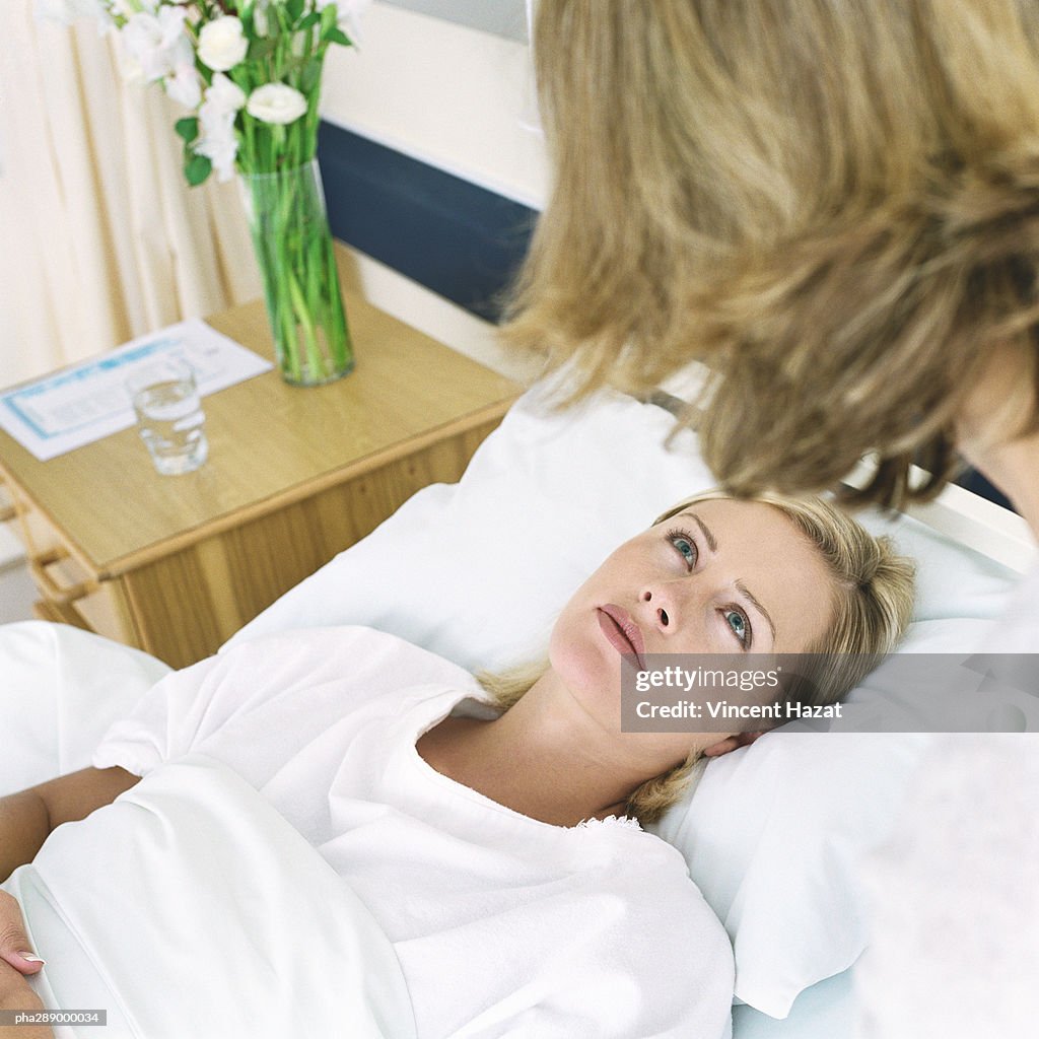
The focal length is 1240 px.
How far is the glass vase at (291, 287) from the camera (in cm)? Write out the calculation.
Edges: (278, 171), (318, 386)
Real span ~ 33.4 cm
Span in pixels = sqrt((318 - 278)**2 + (386 - 171)**2) = 219 px
Depth = focal length * real span / span in pixels = 1240 * 33.4 / 219 = 189.1 cm
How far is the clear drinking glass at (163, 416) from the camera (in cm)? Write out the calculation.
Edges: (155, 357), (184, 474)
Real span ~ 18.2 cm
Span in pixels = sqrt((184 - 155)**2 + (474 - 357)**2) = 121 px
Depth = focal length * real span / span in pixels = 1240 * 18.2 / 121 = 186.5 cm
